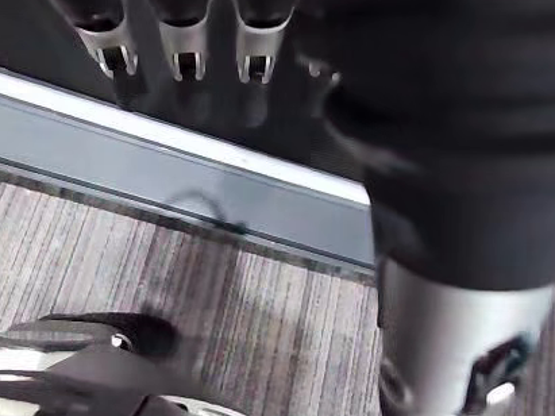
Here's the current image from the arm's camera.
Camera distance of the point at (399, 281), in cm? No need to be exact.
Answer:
Roughly 9 cm from the viewpoint.
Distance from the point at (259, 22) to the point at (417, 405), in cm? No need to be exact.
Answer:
Just about 12 cm.
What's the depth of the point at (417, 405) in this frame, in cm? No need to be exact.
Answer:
Close to 11 cm.
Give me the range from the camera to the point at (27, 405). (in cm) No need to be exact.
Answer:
Approximately 13 cm.
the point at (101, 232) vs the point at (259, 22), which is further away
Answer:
I'd go with the point at (101, 232).
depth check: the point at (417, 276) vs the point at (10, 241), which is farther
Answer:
The point at (10, 241) sits farther back.
